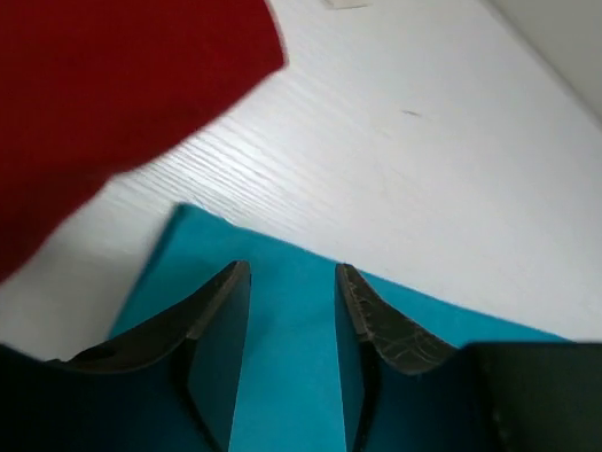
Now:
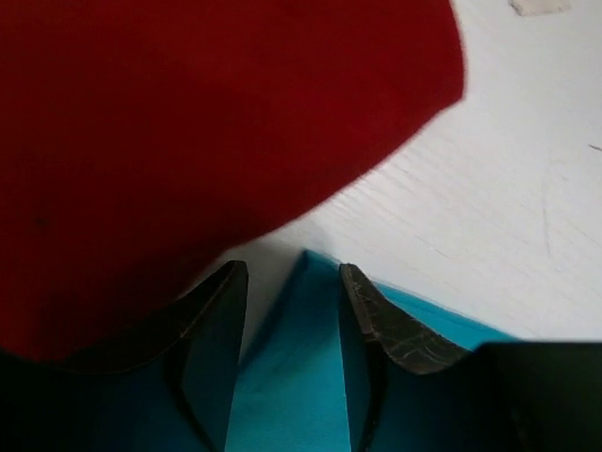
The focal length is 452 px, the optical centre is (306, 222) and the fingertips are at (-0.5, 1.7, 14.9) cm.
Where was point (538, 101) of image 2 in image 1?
[355, 74]
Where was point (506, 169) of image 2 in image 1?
[337, 127]
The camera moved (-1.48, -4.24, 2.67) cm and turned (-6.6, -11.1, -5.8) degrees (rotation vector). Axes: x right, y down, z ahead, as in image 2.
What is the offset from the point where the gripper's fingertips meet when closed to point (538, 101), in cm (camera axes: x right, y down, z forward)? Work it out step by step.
Match in image 1: (355, 74)
Lens distortion: small
Without the rotation = (355, 74) rotated by (6.6, 11.1, 5.8) degrees = (470, 16)
Parallax in y = 16 - 101 = -85 px
Pixels from centre = 16 - 222 = -206 px
Depth = (focal length · move down - pixels from centre · move ahead) / parallax = (452 · (-4.24) - (-206) · 2.67) / (-85) = (-1916.48 - (-550.02)) / (-85) = -1366.46 / (-85) = 16.1 cm
Right of the camera ≈ 8.4 cm
Down from the camera ≈ -4.4 cm
From the fingertips = (right, down, depth) - fingertips = (8.4, -4.4, 16.1) - (-0.5, 1.7, 14.9) = (8.9, -6.1, 1.2) cm
Between the fingers? no
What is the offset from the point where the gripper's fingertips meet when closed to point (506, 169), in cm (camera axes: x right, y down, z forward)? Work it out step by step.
Match in image 1: (337, 127)
Lens distortion: small
Without the rotation = (337, 127) rotated by (6.6, 11.1, 5.8) degrees = (443, 75)
Parallax in y = 75 - 169 = -94 px
Pixels from centre = 75 - 222 = -147 px
Depth = (focal length · move down - pixels from centre · move ahead) / parallax = (452 · (-4.24) - (-147) · 2.67) / (-94) = (-1916.48 - (-392.49)) / (-94) = -1523.99 / (-94) = 16.2 cm
Right of the camera = (x - centre x) · depth / focal length = (506 - 306) · 16.2 / 452 = 7.2 cm
Down from the camera = (y - centre y) · depth / focal length = (169 - 222) · 16.2 / 452 = -1.9 cm
From the fingertips = (right, down, depth) - fingertips = (7.2, -1.9, 16.2) - (-0.5, 1.7, 14.9) = (7.7, -3.6, 1.3) cm
Between the fingers? no
